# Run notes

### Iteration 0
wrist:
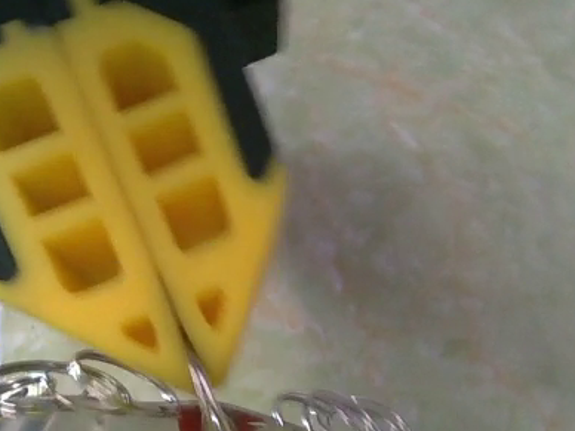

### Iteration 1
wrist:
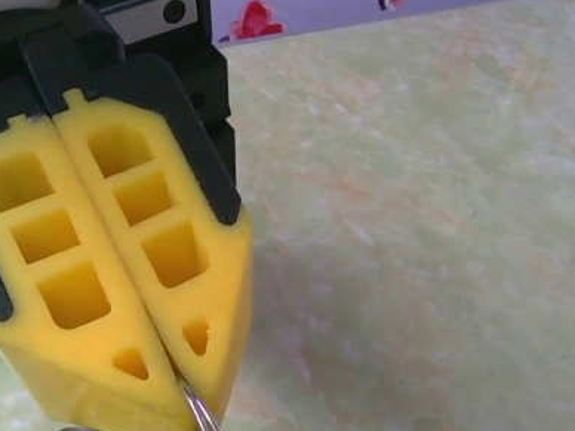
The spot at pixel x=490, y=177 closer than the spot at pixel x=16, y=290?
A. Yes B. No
B. No
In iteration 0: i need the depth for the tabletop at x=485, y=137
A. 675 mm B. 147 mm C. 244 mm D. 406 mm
D. 406 mm
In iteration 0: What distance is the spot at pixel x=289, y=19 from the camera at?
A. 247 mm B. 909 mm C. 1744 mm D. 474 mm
D. 474 mm
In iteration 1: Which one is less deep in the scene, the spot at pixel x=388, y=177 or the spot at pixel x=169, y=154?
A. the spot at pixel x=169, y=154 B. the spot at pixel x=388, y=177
A. the spot at pixel x=169, y=154
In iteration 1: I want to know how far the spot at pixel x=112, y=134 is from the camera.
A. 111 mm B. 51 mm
A. 111 mm
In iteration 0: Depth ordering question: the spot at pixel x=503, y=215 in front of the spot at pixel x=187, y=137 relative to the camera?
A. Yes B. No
B. No
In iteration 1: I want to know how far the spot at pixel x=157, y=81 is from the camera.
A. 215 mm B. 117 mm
B. 117 mm
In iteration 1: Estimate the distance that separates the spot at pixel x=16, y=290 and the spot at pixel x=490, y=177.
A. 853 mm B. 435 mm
B. 435 mm
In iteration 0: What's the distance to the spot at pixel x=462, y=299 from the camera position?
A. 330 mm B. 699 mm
A. 330 mm
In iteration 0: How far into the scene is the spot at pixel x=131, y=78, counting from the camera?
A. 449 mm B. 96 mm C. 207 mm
B. 96 mm
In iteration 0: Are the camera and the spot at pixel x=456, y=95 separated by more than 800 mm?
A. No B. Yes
A. No
